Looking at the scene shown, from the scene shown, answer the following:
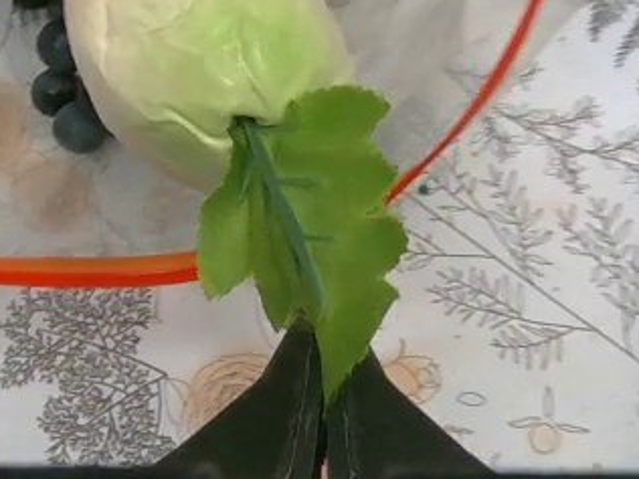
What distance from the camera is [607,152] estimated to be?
0.270 metres

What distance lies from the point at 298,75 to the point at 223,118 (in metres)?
0.015

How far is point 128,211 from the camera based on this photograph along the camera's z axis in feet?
0.937

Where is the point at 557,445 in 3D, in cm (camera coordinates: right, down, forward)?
(7.5, 6.5, 25.0)

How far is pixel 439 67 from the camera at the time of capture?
28.5 centimetres

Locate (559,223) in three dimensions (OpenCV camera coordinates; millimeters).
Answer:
(81, -6, 267)

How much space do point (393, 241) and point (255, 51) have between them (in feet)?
0.146

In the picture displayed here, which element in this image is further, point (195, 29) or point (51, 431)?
point (51, 431)

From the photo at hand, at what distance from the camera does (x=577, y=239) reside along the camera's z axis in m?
0.265

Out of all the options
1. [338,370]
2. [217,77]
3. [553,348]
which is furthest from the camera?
[553,348]

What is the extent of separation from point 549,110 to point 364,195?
0.178 meters

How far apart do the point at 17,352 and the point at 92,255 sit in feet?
0.138

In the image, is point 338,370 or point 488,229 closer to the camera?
point 338,370

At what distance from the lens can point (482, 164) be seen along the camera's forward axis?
0.901 ft

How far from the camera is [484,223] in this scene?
27.0 centimetres

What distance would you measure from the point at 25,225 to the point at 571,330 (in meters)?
0.194

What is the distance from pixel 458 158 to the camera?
0.907 feet

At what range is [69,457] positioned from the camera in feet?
0.876

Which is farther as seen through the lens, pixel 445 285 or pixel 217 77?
pixel 445 285

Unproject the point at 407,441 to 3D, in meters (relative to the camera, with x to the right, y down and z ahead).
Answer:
(0.010, 0.022, 0.087)

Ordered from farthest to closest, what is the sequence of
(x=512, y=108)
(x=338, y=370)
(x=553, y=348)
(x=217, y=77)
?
(x=512, y=108), (x=553, y=348), (x=217, y=77), (x=338, y=370)

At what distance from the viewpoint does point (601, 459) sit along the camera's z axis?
0.247 metres

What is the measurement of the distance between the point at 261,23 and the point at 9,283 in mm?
170
